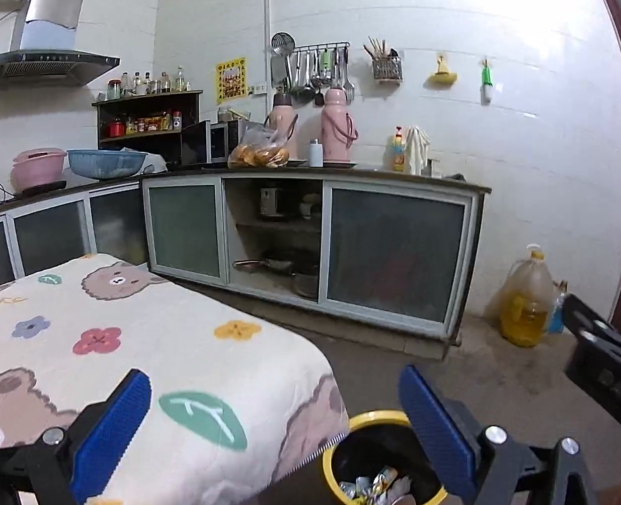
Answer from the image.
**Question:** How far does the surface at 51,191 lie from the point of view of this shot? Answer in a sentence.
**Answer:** The surface at 51,191 sits 47.7 in from the camera.

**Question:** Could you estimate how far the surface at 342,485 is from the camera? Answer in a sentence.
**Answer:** The estimated depth of the surface at 342,485 from the camera is 22.9 in.

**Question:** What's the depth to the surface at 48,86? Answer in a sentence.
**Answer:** The surface at 48,86 lies at roughly 51.1 in from the camera.

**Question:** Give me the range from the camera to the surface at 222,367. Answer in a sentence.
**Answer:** From where the picture was taken, the surface at 222,367 is about 13.3 in away.

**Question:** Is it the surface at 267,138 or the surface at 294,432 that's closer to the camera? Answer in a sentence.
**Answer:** Weighing the surface at 267,138 against the surface at 294,432 for camera distance, the nearer is the surface at 294,432.

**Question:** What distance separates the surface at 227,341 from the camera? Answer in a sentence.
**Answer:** From the lens, the surface at 227,341 is about 15.6 in away.

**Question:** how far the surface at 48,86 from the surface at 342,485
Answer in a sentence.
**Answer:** The segment joining the surface at 48,86 and the surface at 342,485 has a length of 102.6 in.

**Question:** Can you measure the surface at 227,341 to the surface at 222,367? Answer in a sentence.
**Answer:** In the real scene, the surface at 227,341 and the surface at 222,367 are separated by 2.4 in, point to point.

